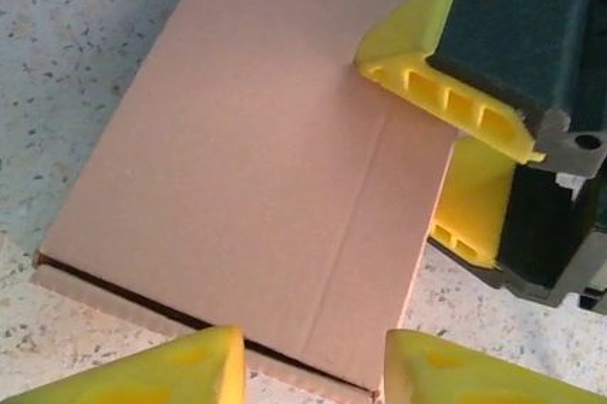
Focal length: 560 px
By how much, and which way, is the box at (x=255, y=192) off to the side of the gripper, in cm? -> left 2 cm
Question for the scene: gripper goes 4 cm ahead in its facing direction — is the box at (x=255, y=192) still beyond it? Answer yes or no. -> yes
